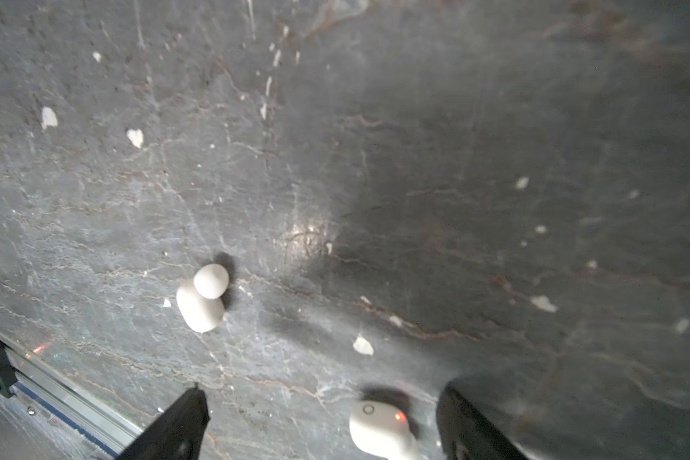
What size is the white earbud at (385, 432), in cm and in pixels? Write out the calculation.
Real size ≈ 2.7 cm
Opposite edges: (351, 415), (418, 448)
Apparent size = √((418 − 351)² + (448 − 415)²) = 75 px
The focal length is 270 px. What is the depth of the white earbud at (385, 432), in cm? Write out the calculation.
Depth = focal length × real size / apparent size = 270 × 2.7 / 75 = 9.7 cm
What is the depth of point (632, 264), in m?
0.06
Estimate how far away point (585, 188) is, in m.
0.06
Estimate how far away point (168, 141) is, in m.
0.10
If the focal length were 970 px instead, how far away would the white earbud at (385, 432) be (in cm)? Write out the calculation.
Depth = focal length × real size / apparent size = 970 × 2.7 / 75 = 34.9 cm
